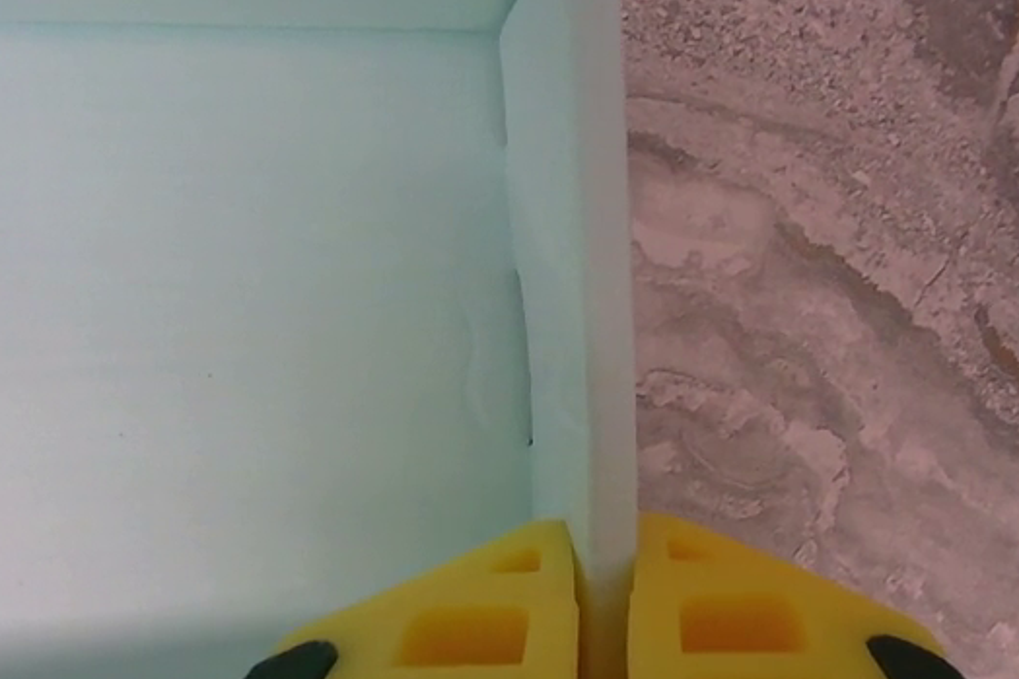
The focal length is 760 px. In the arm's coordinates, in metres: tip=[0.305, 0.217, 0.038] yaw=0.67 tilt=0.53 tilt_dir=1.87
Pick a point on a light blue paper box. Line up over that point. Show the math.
Light blue paper box: pixel (298, 205)
Going straight down, the gripper lands at: (564, 504)
Offset right in the image ≈ -0.039 m
Offset up in the image ≈ 0.046 m
Image right, in the arm's axes = (cos(yaw), sin(yaw)) = (cos(0.67), sin(0.67)) = (0.784, 0.621)
Image up, in the arm's axes = (-sin(yaw), cos(yaw)) = (-0.621, 0.784)
Move = offset right * image right + offset up * image up = -0.039 * (0.784, 0.621) + 0.046 * (-0.621, 0.784) = (-0.059, 0.012) m
New position = tip + move = (0.305, 0.217) + (-0.059, 0.012) = (0.246, 0.229) m
Length of the move = sqrt((-0.059)^2 + 0.012^2) = 0.060 m
Lined up before the move (within 0.02 m)? 0.060 >= 0.02, so no
